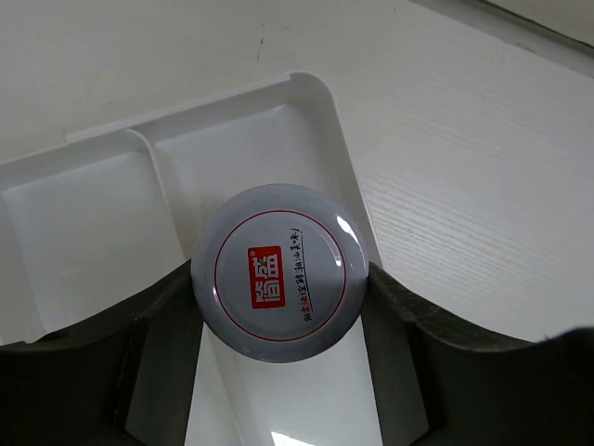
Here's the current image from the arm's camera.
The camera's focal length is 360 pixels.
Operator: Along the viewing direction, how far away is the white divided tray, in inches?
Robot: 8.7
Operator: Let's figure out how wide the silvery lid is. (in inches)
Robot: 2.3
